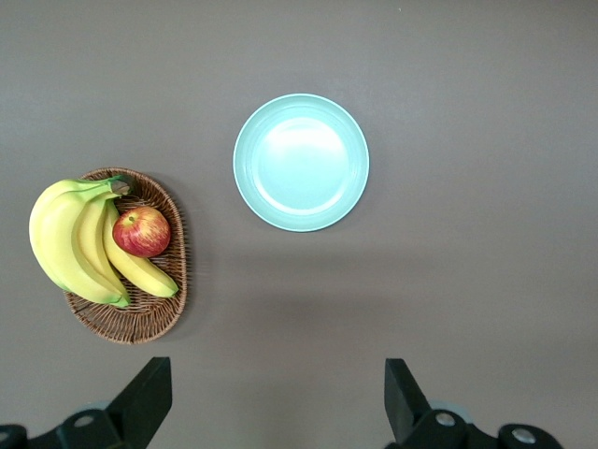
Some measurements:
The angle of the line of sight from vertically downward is 9 deg.
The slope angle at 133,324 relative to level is 27 deg.
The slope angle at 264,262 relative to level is 0 deg.
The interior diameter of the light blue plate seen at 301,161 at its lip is 7.3 inches.
